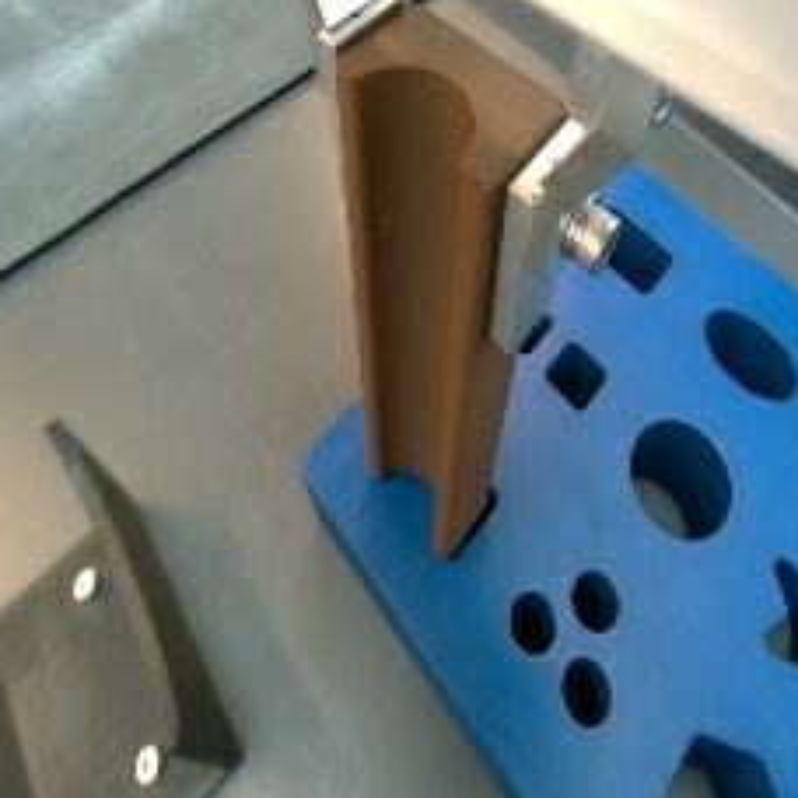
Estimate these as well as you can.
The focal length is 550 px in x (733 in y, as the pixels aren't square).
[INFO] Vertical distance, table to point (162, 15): 0.054 m
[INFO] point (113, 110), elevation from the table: 0.033 m
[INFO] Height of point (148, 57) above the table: 0.043 m
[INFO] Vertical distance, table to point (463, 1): 0.000 m
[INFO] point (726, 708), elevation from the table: 0.050 m
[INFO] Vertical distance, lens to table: 0.282 m
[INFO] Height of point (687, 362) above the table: 0.049 m
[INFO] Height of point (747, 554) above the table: 0.049 m
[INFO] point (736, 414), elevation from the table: 0.049 m
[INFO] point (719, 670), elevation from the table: 0.050 m
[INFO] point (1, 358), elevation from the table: 0.000 m
